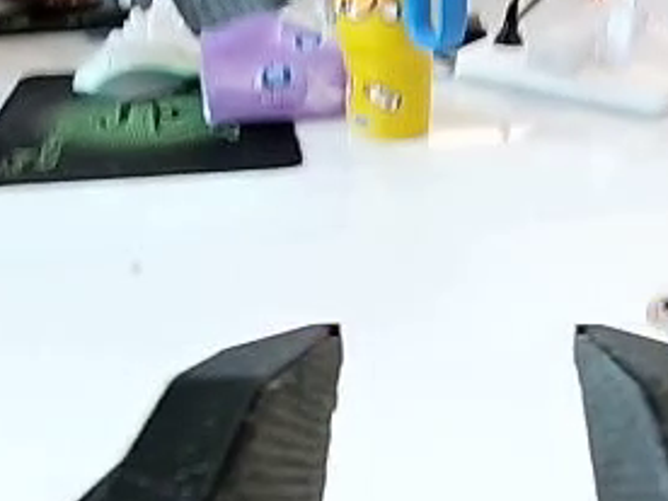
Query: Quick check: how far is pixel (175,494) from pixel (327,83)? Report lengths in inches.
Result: Approximately 23.5 inches
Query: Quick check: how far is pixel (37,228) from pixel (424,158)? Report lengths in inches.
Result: Approximately 10.7 inches
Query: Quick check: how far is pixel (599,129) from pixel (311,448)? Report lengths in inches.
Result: Approximately 23.4 inches
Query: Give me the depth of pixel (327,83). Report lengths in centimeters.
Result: Approximately 63.7 centimeters
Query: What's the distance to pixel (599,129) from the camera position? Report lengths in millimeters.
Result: Approximately 617 millimeters
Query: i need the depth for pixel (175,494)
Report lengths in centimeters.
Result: Approximately 6.3 centimeters
